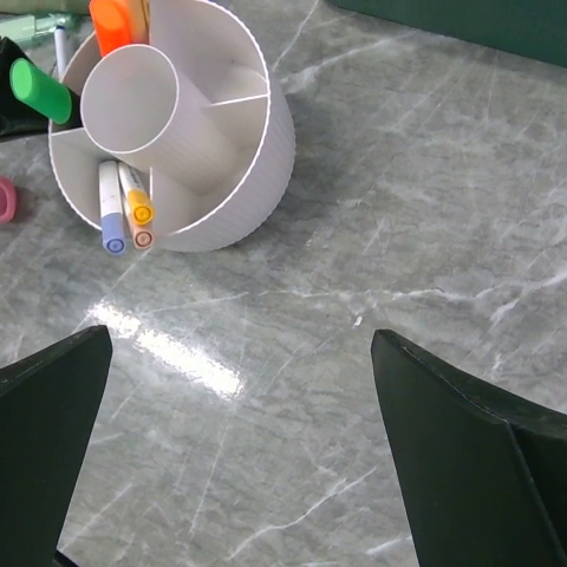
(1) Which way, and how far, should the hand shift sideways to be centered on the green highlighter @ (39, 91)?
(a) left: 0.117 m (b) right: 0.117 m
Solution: a
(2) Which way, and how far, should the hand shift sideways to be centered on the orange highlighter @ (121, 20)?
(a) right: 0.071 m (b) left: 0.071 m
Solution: b
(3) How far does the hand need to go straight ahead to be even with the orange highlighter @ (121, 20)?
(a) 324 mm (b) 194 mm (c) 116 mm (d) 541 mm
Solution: b
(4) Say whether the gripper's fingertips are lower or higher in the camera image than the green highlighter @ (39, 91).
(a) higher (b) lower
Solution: b
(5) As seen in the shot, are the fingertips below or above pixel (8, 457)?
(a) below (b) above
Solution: b
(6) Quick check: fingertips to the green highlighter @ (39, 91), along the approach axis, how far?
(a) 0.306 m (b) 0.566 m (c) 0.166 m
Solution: c
